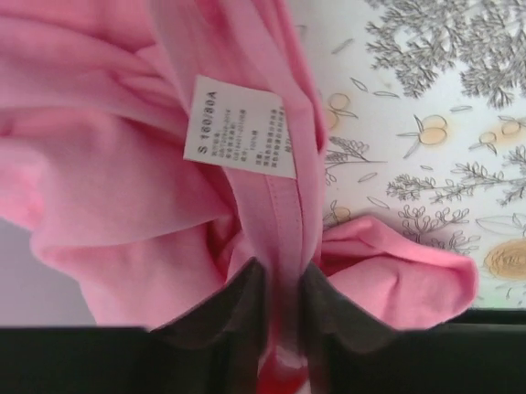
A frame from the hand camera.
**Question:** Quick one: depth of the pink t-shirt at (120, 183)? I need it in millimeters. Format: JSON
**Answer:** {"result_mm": 143}

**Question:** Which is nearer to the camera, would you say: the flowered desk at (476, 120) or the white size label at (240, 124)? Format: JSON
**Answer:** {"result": "white size label"}

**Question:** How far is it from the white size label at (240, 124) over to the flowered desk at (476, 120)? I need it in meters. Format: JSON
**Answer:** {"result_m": 0.098}

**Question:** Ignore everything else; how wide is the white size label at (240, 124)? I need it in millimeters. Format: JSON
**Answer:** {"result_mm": 35}

